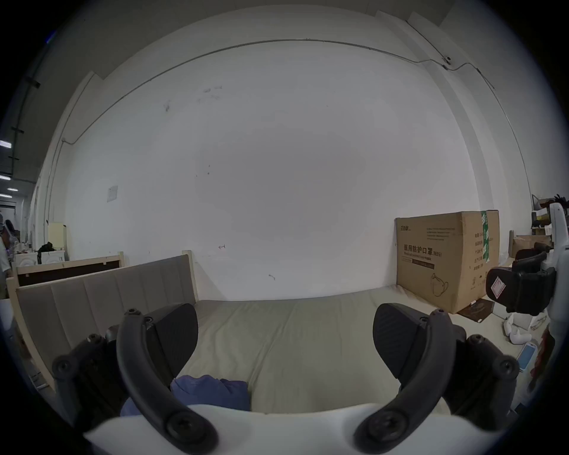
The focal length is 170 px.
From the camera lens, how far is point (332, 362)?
1.453ft

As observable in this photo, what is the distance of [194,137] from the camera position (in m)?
1.135

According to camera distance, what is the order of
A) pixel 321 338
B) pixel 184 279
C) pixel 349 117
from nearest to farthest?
1. pixel 321 338
2. pixel 184 279
3. pixel 349 117

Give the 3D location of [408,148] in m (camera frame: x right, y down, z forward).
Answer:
(1.034, -0.669, 1.054)

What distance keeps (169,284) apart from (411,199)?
1775mm

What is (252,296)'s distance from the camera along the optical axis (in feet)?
3.615

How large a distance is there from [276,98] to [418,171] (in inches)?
51.60

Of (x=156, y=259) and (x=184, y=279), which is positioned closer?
(x=184, y=279)

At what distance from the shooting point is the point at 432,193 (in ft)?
3.421

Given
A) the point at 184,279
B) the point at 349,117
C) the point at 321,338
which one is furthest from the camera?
the point at 349,117

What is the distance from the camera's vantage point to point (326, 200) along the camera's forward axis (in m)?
1.097

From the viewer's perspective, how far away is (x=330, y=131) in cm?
109.8

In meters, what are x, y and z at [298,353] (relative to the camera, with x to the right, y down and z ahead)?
(0.053, 0.471, 0.518)

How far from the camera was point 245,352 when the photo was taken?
1.744ft

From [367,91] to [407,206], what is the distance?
3.555ft

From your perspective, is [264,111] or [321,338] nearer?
[321,338]

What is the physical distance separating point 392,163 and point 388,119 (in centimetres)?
42.9

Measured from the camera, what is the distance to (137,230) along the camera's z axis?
45.22 inches

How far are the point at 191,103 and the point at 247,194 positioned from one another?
3.792ft

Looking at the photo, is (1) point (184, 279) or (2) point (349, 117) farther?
(2) point (349, 117)

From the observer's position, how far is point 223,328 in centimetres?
71.6

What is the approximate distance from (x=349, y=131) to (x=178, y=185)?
54.68 inches

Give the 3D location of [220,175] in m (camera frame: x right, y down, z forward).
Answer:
(-0.460, -0.379, 1.123)
